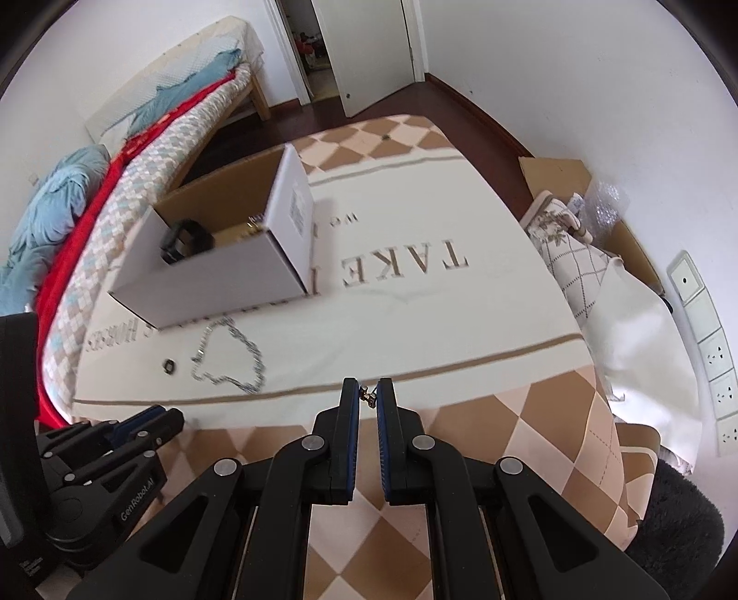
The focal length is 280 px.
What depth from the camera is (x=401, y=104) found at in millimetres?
1363

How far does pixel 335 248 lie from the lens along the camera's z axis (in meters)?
0.23

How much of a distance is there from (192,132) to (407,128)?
854 millimetres

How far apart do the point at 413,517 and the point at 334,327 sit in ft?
0.45

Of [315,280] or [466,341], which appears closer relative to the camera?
[466,341]

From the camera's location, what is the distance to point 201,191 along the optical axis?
0.24 m

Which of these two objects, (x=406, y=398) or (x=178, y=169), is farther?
(x=178, y=169)

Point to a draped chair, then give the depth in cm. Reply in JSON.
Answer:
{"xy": [595, 286], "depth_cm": 41.6}

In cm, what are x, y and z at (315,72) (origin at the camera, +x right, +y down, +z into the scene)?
(-57.8, -270.3, 229.7)

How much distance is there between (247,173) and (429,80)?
2109mm

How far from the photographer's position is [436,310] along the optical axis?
191mm

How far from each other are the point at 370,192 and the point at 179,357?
239 millimetres

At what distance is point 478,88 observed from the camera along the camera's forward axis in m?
0.99

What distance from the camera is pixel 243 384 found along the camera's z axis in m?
0.19

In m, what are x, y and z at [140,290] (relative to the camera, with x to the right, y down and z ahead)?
(-0.188, -0.019, 0.180)

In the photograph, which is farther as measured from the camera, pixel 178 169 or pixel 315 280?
pixel 178 169

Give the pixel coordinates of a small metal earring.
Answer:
[368, 396]

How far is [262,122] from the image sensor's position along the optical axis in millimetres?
1654

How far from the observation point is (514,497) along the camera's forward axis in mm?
47
